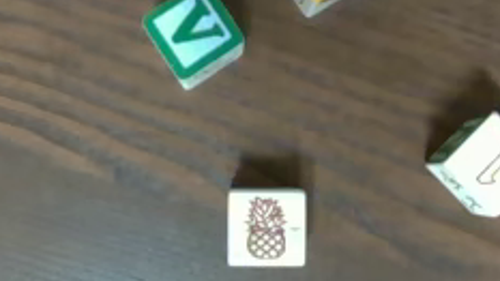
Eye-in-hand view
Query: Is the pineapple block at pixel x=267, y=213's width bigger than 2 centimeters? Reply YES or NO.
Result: YES
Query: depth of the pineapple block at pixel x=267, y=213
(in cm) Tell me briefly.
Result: Around 27.2 centimeters.
